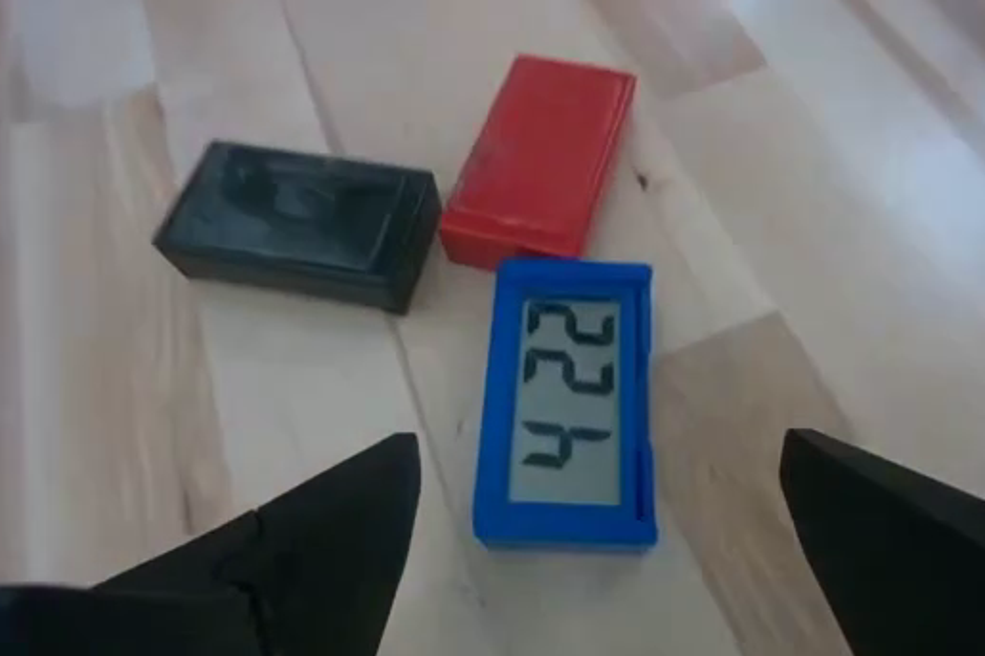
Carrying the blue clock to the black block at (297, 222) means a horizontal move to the left in the frame.
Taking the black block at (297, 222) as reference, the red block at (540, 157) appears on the right side in the photo.
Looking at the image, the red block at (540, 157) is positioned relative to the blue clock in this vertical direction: up.
